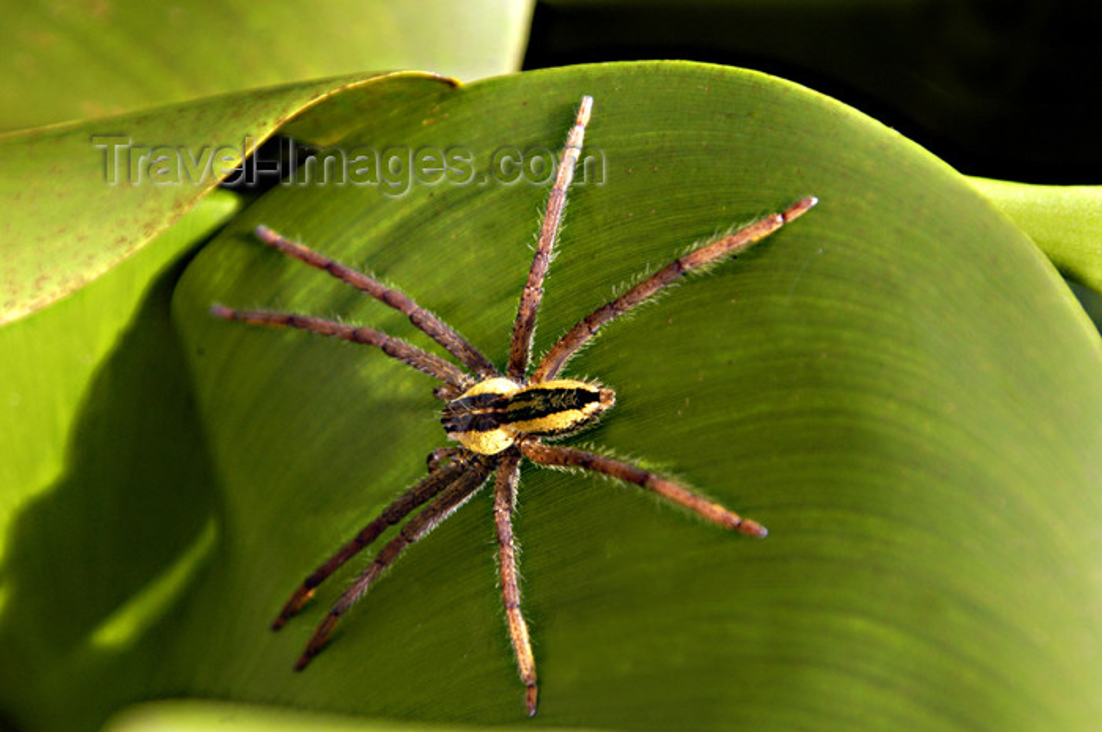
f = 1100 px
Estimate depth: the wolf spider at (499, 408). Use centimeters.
I'd say 9.5 cm.
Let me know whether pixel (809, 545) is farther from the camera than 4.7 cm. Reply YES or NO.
YES
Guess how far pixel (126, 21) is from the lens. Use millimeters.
I'd estimate 99 mm.
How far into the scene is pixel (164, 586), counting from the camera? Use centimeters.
It's roughly 9.9 cm from the lens.
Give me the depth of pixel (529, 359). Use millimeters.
Pixel (529, 359) sits about 93 mm away.
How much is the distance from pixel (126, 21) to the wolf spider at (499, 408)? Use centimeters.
4.9 cm
